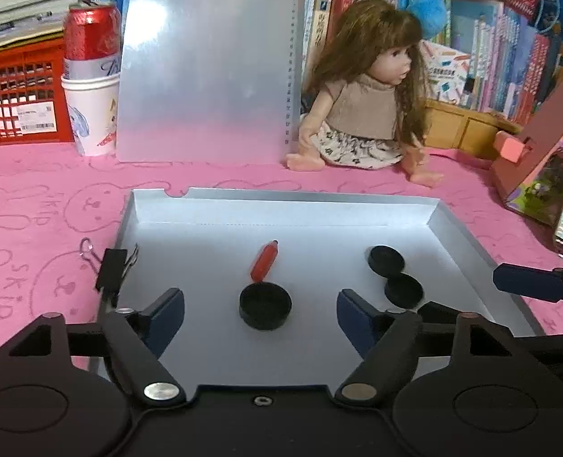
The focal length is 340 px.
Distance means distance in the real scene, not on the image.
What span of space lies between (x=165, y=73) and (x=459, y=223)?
0.357 metres

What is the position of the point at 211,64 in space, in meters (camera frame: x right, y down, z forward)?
(-0.082, -0.194, 0.360)

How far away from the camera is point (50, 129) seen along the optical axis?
36.1 cm

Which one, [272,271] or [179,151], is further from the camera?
[179,151]

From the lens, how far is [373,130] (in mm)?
423

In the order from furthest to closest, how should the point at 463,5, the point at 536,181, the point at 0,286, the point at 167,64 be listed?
the point at 463,5, the point at 536,181, the point at 167,64, the point at 0,286

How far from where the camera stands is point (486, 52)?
46.6 centimetres

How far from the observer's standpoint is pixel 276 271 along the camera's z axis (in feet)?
0.826

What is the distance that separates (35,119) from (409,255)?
0.481 m

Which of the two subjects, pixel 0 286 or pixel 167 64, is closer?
pixel 0 286

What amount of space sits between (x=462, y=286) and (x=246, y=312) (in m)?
0.201

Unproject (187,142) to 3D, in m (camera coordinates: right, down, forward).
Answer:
(-0.109, -0.100, 0.371)

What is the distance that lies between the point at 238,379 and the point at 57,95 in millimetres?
400

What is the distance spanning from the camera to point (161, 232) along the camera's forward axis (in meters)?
0.261

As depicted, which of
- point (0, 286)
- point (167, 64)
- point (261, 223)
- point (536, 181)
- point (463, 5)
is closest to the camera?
point (0, 286)

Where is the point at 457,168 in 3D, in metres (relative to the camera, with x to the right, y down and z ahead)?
(0.302, -0.099, 0.513)

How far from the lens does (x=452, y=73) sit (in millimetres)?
478

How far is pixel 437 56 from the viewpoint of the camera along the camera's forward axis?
45.7 centimetres

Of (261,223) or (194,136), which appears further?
(194,136)

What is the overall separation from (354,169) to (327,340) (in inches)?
10.77

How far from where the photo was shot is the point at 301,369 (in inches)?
7.51

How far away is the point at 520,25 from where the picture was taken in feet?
1.503

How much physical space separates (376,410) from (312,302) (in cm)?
17.9
